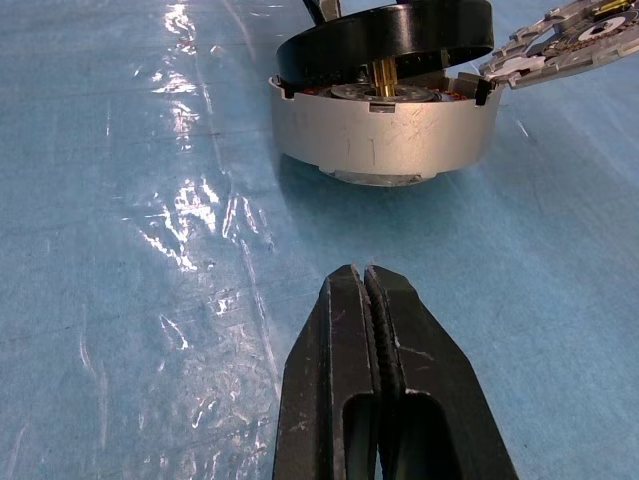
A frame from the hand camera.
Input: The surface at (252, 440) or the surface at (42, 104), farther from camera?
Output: The surface at (42, 104).
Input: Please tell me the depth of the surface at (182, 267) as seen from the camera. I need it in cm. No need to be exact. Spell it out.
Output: Fifteen centimetres.
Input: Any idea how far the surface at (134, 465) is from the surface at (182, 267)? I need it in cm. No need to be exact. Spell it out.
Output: Six centimetres.
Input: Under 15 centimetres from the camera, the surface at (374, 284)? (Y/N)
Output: Y.
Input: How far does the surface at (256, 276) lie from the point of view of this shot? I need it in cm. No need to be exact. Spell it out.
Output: Fifteen centimetres.
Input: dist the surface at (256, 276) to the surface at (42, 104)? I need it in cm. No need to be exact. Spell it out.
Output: Fourteen centimetres.
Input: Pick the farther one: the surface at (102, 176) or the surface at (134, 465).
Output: The surface at (102, 176).
